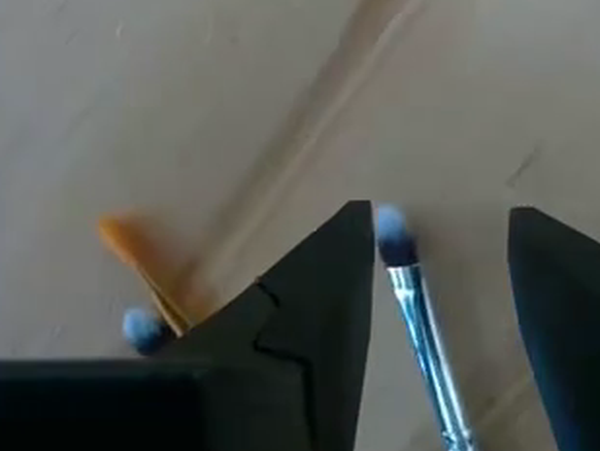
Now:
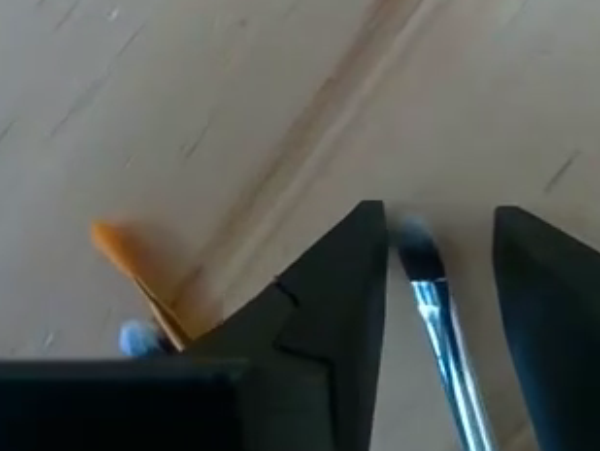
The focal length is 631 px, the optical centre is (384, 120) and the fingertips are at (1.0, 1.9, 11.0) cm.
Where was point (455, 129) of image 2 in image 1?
[430, 126]
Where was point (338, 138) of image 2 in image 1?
[323, 137]
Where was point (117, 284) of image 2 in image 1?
[120, 274]
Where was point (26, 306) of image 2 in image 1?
[37, 296]
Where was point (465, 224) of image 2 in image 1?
[438, 211]
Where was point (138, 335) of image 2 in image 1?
[141, 322]
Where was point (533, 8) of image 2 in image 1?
[499, 17]
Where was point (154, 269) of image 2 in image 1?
[155, 259]
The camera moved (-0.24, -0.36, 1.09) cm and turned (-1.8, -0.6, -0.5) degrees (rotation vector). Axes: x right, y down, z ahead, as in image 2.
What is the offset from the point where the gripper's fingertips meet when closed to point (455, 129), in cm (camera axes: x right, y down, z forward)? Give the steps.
In image 1: (430, 126)
Lens distortion: small
Without the rotation = (430, 126) rotated by (1.8, 0.6, 0.5) degrees = (437, 107)
Shift in y = 107 − 129 = -22 px
Pixels from centre = 107 − 120 = -13 px
Depth = (focal length × move down − pixels from centre × move ahead) / shift = (631 × (-0.36) − (-13) × 1.09) / (-22) = (-227.16 − (-14.17)) / (-22) = -212.99 / (-22) = 9.7 cm
Right of the camera = (x − centre x) × depth / focal length = (455 − 384) × 9.7 / 631 = 1.1 cm
Down from the camera = (y − centre y) × depth / focal length = (129 − 120) × 9.7 / 631 = 0.1 cm
Offset = (right, down, depth) − fingertips = (1.1, 0.1, 9.7) − (1.0, 1.9, 11.0) = (0.1, -1.8, -1.3) cm
Between the fingers? no
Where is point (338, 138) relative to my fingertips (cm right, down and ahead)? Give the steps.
In image 1: (323, 137)
Lens distortion: small
Without the rotation = (323, 137) rotated by (1.8, 0.6, 0.5) degrees = (330, 117)
Shift in y = 117 − 138 = -21 px
Pixels from centre = 117 − 120 = -3 px
Depth = (focal length × move down − pixels from centre × move ahead) / shift = (631 × (-0.36) − (-3) × 1.09) / (-21) = (-227.16 − (-3.27)) / (-21) = -223.89 / (-21) = 10.7 cm
Right of the camera = (x − centre x) × depth / focal length = (338 − 384) × 10.7 / 631 = -0.8 cm
Down from the camera = (y − centre y) × depth / focal length = (138 − 120) × 10.7 / 631 = 0.3 cm
Offset = (right, down, depth) − fingertips = (-0.8, 0.3, 10.7) − (1.0, 1.9, 11.0) = (-1.8, -1.6, -0.3) cm
Between the fingers? maybe
